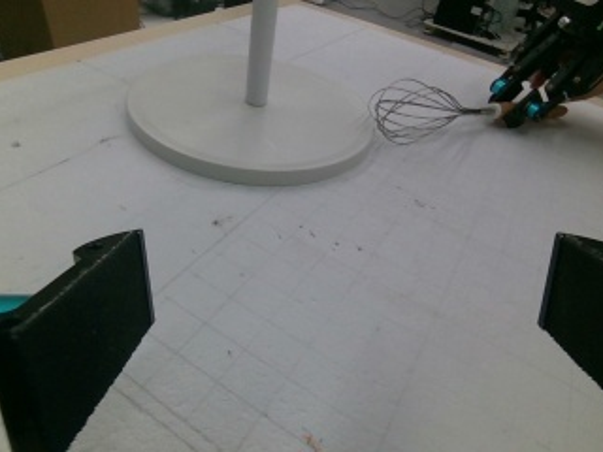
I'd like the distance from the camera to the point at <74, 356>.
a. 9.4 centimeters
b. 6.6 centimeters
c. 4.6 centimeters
b. 6.6 centimeters

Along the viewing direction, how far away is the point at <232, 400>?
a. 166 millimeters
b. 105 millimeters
a. 166 millimeters

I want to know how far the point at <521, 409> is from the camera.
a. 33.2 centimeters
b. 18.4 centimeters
b. 18.4 centimeters

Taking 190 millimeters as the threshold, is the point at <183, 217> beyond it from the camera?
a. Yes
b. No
a. Yes

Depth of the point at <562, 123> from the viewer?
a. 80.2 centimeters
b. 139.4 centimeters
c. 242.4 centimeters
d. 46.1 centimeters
d. 46.1 centimeters

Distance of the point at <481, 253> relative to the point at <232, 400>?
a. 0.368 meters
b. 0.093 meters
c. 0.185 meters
c. 0.185 meters

